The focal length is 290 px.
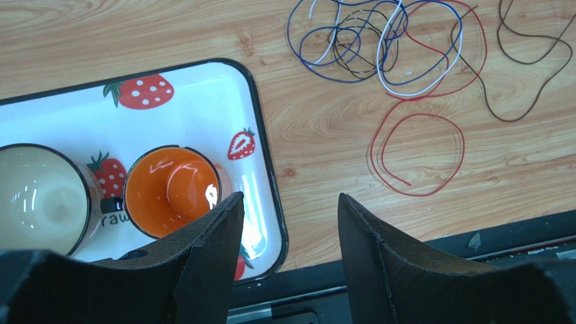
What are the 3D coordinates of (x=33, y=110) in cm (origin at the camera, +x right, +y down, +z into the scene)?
(-30.8, -6.4, 34.4)

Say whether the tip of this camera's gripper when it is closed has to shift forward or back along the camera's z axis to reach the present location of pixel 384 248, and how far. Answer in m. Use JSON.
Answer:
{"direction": "back", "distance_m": 0.069}

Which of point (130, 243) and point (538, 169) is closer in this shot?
point (130, 243)

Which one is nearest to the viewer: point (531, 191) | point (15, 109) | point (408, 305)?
point (408, 305)

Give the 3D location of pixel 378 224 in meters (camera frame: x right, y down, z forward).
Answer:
(0.030, 0.021, 0.100)

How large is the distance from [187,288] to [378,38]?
38.5 cm

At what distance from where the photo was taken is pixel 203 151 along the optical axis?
35.3cm

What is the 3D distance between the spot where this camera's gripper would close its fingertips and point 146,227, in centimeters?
17.8

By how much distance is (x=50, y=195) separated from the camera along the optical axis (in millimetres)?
332

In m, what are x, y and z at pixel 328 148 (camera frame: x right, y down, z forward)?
(0.045, -0.020, 0.362)

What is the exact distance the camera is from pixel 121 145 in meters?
0.351

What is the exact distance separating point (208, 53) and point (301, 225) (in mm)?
243

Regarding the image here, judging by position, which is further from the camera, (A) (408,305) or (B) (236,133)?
(B) (236,133)

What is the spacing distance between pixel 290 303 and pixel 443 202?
0.740ft

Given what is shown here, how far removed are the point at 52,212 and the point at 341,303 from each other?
354 mm

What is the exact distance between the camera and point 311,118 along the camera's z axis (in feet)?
1.193

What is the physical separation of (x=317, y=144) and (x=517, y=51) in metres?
0.293

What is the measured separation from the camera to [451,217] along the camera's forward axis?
0.362 m

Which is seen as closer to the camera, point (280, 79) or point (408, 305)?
point (408, 305)

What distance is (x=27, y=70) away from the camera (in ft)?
1.164

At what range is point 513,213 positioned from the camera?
0.365 meters

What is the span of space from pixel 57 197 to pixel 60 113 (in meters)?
0.101

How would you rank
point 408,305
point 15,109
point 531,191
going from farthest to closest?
1. point 531,191
2. point 15,109
3. point 408,305

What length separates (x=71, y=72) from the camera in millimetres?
357

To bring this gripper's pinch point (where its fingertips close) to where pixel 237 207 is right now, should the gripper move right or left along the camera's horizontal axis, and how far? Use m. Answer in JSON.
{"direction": "left", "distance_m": 0.023}

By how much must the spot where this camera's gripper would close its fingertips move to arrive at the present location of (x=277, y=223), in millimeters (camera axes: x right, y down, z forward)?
(-17, 50, 196)

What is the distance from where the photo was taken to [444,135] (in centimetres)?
36.8
